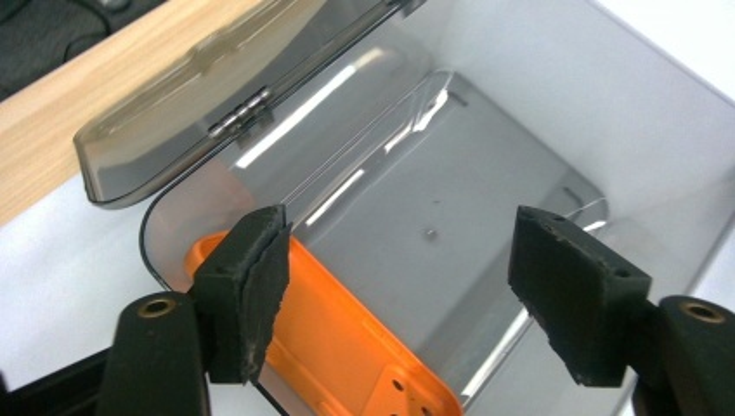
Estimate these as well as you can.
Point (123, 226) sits 23 cm from the camera.
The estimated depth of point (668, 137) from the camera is 20 cm.
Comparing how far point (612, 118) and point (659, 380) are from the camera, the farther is point (612, 118).
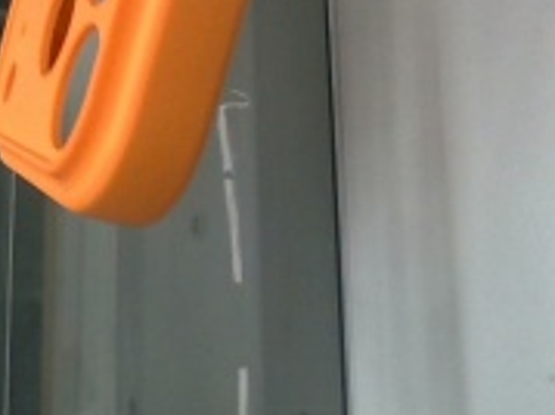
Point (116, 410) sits 32 cm from the camera.
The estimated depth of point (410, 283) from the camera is 18 cm.
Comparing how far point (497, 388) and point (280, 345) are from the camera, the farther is point (280, 345).
